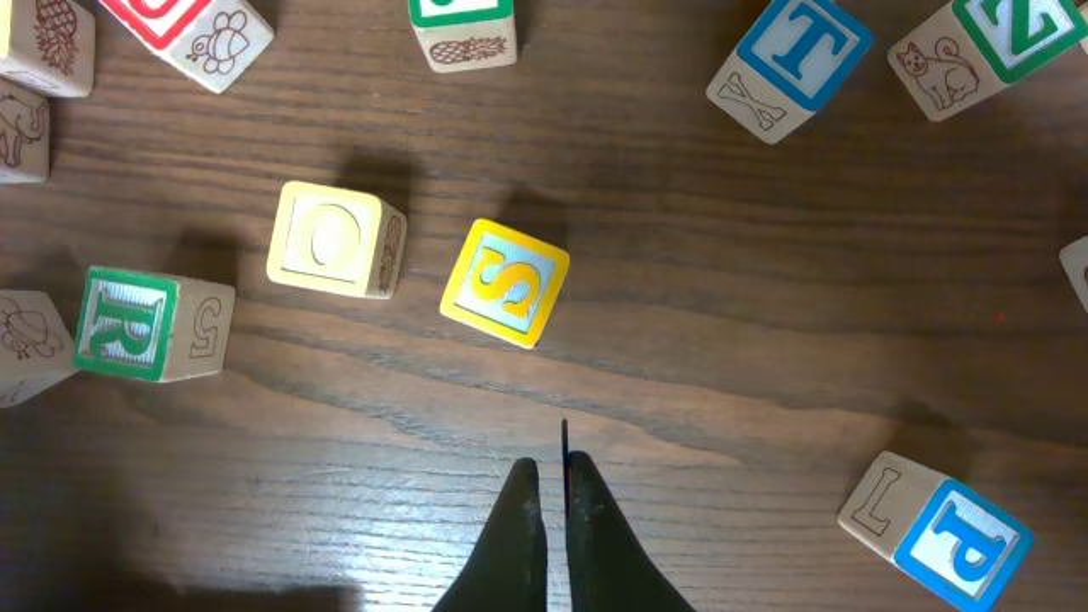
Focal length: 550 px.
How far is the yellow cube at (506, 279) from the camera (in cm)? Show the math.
Actual size ~ 3.0 cm
Edges: (485, 332), (525, 234)
Size in the image = sqrt((525 - 485)**2 + (332 - 234)**2) = 106 px
Depth = focal length * actual size / size in the image = 550 * 3.0 / 106 = 15.6 cm
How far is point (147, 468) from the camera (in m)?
0.186
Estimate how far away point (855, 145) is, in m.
0.187
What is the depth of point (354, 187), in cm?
18.8
